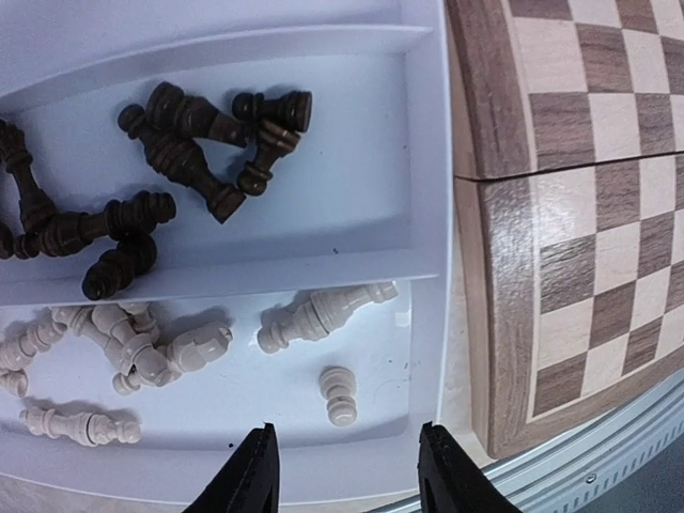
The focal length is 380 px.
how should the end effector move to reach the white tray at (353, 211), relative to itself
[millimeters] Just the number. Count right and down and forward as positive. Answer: [3, -39, 76]
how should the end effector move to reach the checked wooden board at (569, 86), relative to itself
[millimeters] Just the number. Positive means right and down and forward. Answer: [86, -95, 71]
